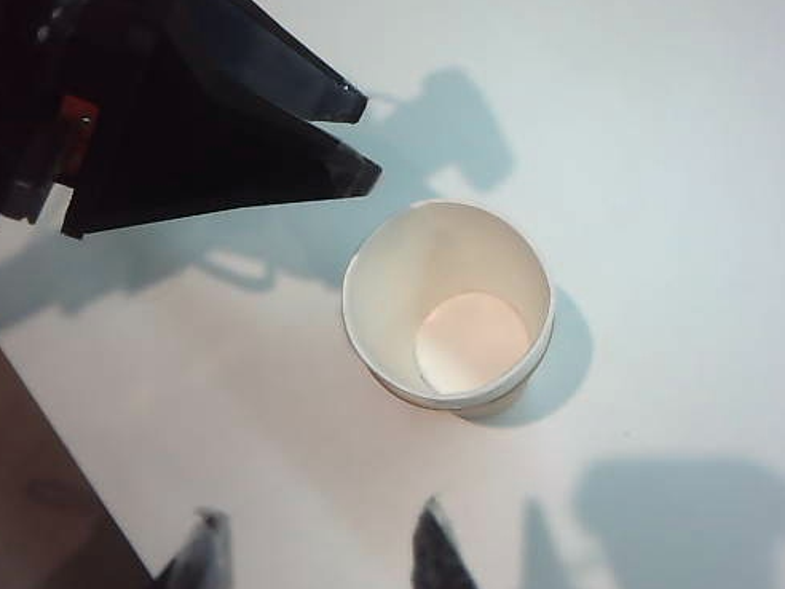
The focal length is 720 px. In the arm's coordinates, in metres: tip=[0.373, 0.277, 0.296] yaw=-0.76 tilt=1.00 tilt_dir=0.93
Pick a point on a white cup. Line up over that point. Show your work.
White cup: at (445, 288)
Going straight down, the gripper lands at: (479, 564)
Gap right in the picture ≈ -0.011 m
Gap up in the picture ≈ 0.123 m
Picture right, in the arm's axes = (cos(yaw), sin(yaw)) = (cos(-0.76), sin(-0.76)) = (0.725, -0.689)
Picture up, in the arm's axes = (-sin(yaw), cos(yaw)) = (0.689, 0.725)
Move = gap right × picture right + gap up × picture up = -0.011 × (0.725, -0.689) + 0.123 × (0.689, 0.725) = (0.077, 0.097) m
Goal = tip + move = (0.373, 0.277) + (0.077, 0.097) = (0.450, 0.374) m
Length of the move = √(0.077² + 0.097²) = 0.124 m
Lined up before the move (within 0.02 m)? 0.124 ≥ 0.02, so no
